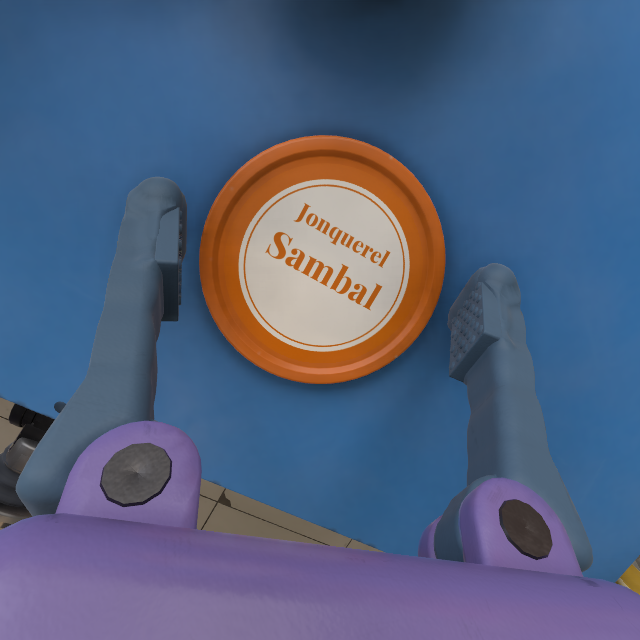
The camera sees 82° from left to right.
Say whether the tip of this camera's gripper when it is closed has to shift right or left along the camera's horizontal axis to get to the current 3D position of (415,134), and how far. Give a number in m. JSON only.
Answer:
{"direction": "right", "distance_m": 0.033}

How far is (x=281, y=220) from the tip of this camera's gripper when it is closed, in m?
0.024

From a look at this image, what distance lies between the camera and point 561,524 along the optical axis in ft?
0.214

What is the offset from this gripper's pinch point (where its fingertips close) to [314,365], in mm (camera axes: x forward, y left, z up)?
(22, 6, -43)

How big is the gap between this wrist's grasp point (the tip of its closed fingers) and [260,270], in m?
0.029

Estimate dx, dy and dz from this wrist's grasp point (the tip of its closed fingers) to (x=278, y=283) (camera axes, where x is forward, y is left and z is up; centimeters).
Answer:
(1.2, 2.1, -0.9)

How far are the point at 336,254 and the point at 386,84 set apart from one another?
0.066m

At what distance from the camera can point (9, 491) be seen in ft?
1.690

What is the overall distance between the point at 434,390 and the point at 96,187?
165 millimetres

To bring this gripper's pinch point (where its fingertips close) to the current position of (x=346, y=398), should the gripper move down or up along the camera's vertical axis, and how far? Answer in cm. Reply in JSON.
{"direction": "down", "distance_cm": 6.0}

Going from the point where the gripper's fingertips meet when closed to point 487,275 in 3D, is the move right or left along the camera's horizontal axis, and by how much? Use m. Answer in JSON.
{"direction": "right", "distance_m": 0.053}

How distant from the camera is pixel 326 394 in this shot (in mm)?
168

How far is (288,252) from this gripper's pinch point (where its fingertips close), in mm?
19

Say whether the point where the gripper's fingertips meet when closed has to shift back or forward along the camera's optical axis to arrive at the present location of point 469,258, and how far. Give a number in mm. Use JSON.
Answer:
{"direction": "forward", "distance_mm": 24}

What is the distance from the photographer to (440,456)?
18.2 cm

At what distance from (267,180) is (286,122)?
24 millimetres

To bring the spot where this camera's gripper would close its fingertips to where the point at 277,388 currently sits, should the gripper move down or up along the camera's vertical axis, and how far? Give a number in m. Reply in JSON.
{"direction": "down", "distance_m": 0.054}

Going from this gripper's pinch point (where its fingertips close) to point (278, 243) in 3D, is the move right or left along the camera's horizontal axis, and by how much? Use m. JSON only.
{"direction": "left", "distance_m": 0.020}

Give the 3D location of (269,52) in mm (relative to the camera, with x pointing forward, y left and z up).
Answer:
(131, 18, 96)

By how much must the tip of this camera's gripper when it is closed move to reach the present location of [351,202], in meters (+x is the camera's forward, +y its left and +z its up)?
(0.006, -0.008, 0.022)
